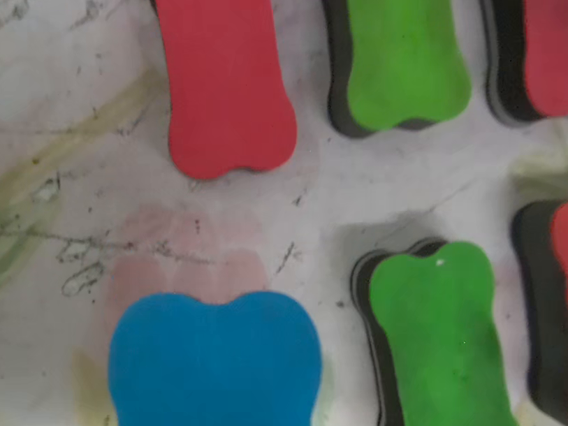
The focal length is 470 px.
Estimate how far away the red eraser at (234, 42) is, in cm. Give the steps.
Real size ~ 3.2 cm
Edge pixels: (165, 52), (275, 37)
Size in the image = sqrt((275 - 165)**2 + (52 - 37)**2) = 111 px
Depth = focal length * real size / size in the image = 470 * 3.2 / 111 = 13.5 cm
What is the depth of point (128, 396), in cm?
8.3
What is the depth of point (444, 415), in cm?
14.5
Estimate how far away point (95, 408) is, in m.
0.16
